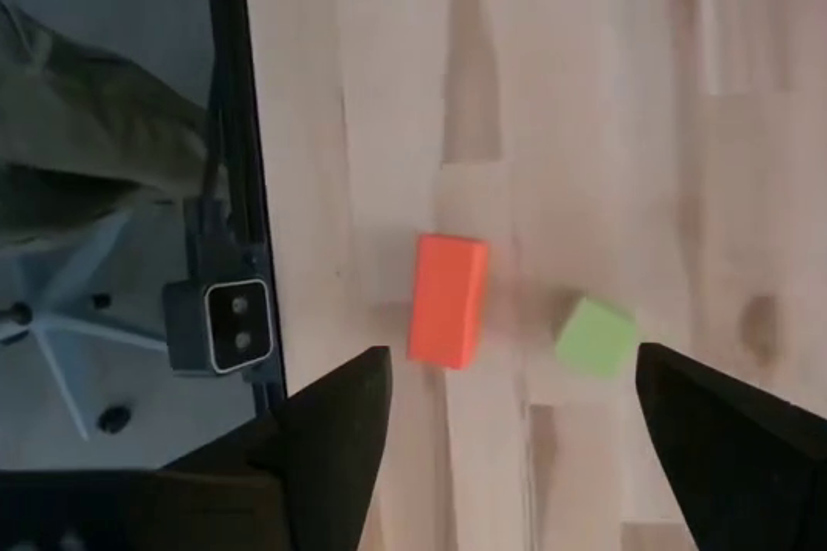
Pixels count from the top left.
From where the picture was taken, the orange bar is about 23.6cm away.
The approach depth from the fingertips to the green block is about 10.4cm.
Horizontally, the orange bar is offset from the gripper to the left.
To reach the green block, the hand has to go right.
